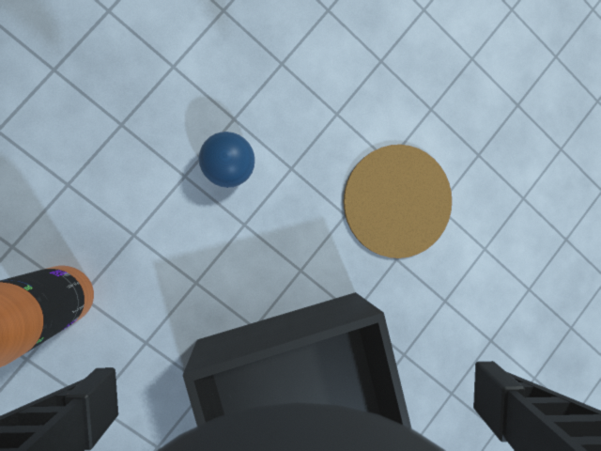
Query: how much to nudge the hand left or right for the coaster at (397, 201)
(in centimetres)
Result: right 8.5
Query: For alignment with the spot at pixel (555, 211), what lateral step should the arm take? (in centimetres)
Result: right 23.8
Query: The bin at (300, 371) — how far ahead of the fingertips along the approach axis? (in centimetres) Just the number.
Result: 16.5
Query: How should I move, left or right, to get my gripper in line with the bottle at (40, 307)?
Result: left
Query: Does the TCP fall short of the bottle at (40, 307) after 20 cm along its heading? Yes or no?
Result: no
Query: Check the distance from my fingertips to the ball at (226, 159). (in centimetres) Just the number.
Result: 16.2
